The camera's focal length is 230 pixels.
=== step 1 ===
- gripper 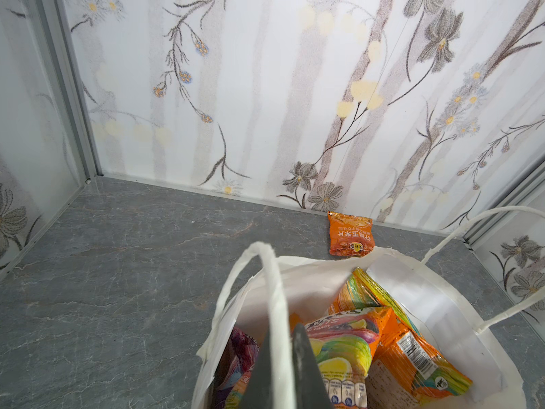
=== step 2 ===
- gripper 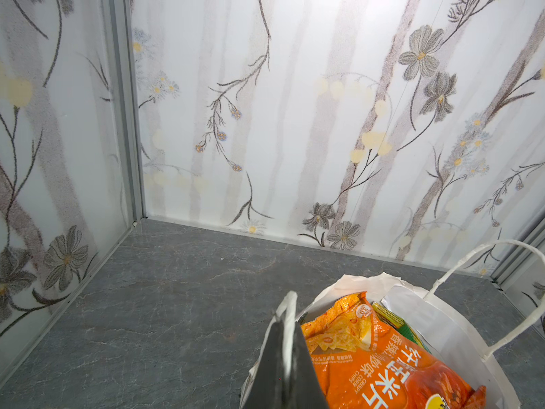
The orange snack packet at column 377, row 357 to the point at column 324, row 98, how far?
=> 19 inches
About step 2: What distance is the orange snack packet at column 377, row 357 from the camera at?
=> 8 inches
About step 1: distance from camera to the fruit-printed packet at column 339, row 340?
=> 7 inches
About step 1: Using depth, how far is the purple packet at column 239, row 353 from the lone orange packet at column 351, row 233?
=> 17 inches
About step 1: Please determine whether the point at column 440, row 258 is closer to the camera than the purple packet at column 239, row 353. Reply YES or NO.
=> NO
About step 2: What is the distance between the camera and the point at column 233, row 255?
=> 23 inches
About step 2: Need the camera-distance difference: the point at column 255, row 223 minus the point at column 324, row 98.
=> 6 inches
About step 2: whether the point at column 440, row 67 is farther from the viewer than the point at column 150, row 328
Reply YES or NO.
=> YES
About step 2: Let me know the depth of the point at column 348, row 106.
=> 21 inches
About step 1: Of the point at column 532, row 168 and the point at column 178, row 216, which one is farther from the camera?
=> the point at column 532, row 168
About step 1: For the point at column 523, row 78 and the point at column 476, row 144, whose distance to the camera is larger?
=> the point at column 476, row 144
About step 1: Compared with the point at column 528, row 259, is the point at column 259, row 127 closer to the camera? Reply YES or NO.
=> YES
